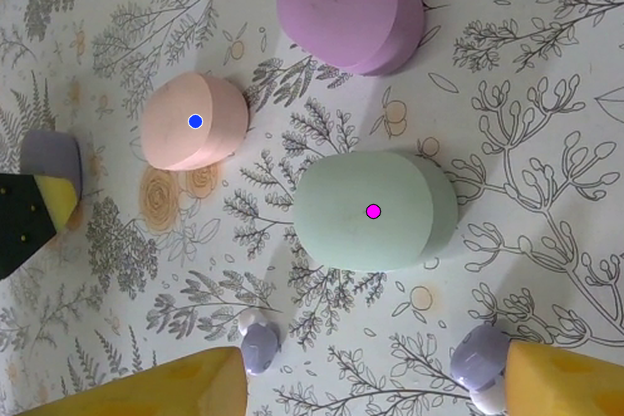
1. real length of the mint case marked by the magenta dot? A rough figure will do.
6 cm
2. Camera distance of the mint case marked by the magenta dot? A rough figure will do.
16 cm
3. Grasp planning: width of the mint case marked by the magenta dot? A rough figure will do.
4 cm
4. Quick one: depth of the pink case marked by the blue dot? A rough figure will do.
22 cm
